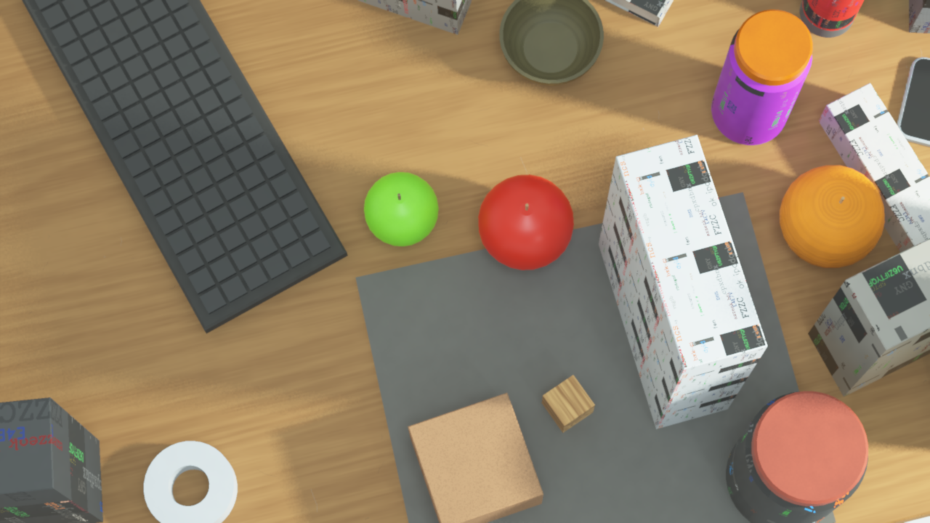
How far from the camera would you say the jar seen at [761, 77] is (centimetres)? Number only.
137
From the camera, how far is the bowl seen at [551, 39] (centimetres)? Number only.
153
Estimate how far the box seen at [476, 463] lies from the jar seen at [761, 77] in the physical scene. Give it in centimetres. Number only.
36
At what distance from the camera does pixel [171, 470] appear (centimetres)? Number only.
142
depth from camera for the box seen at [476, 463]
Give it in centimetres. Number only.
139
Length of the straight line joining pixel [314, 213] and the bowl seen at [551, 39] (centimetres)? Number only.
25
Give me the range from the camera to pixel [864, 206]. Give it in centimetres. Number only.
142
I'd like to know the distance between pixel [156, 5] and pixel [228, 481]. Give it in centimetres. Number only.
41
